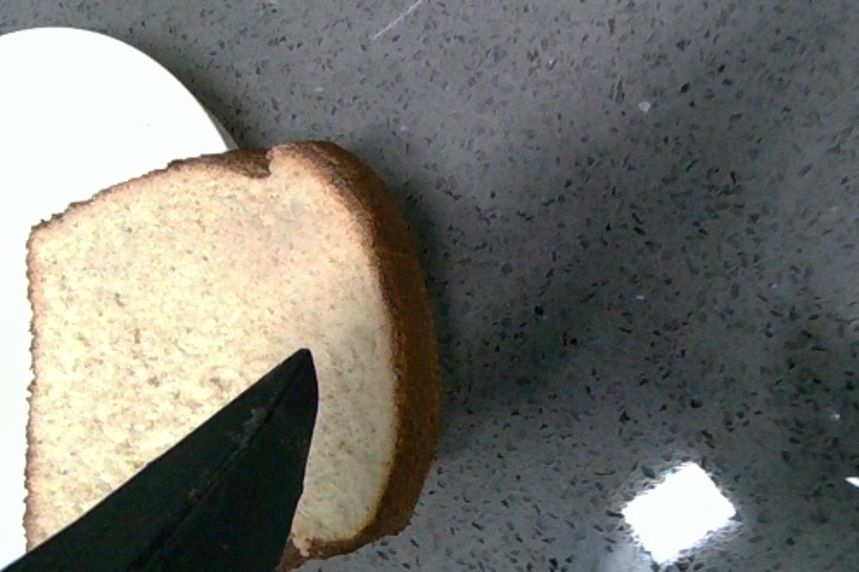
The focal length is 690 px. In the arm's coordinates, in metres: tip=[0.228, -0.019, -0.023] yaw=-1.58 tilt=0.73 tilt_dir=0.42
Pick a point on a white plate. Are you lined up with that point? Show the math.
White plate: at (42, 118)
Going straight down, the gripper lands at: (656, 344)
Error right in the image ≈ -0.192 m
Error up in the image ≈ 0.064 m
Image right, in the arm's axes = (cos(yaw), sin(yaw)) = (cos(-1.58), sin(-1.58)) = (-0.009, -1.000)
Image up, in the arm's axes = (-sin(yaw), cos(yaw)) = (1.000, -0.009)
Move = error right × image right + error up × image up = -0.192 × (-0.009, -1.000) + 0.064 × (1.000, -0.009) = (0.066, 0.191) m
New position = tip + move = (0.228, -0.019) + (0.066, 0.191) = (0.294, 0.172) m
Length of the move = √(0.066² + 0.191²) = 0.202 m
Lined up (within 0.02 m)? 0.202 ≥ 0.02, so no
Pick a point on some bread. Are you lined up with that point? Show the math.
Bread: at (216, 343)
Going straight down, the gripper lands at: (656, 344)
Error right in the image ≈ -0.095 m
Error up in the image ≈ -0.001 m
Image right, in the arm's axes = (cos(yaw), sin(yaw)) = (cos(-1.58), sin(-1.58)) = (-0.009, -1.000)
Image up, in the arm's axes = (-sin(yaw), cos(yaw)) = (1.000, -0.009)
Move = error right × image right + error up × image up = -0.095 × (-0.009, -1.000) + (-0.001) × (1.000, -0.009) = (0.000, 0.095) m
New position = tip + move = (0.228, -0.019) + (0.000, 0.095) = (0.228, 0.076) m
Length of the move = √(0.000² + 0.095²) = 0.095 m
Lined up (within 0.02 m)? 0.095 ≥ 0.02, so no
